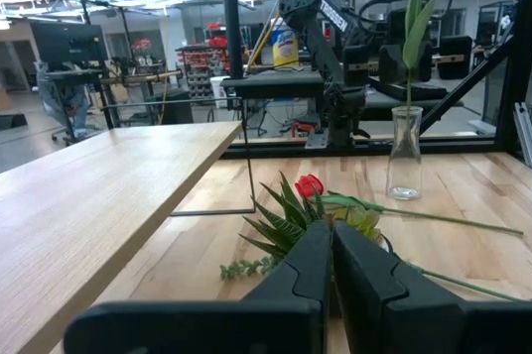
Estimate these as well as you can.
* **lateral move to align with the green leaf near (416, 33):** Right by 14.6cm
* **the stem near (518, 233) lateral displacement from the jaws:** Right by 28.8cm
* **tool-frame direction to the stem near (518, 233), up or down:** Down
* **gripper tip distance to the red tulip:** 44.4cm
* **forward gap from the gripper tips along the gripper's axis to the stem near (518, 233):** 29.1cm
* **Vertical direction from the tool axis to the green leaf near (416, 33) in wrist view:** Up
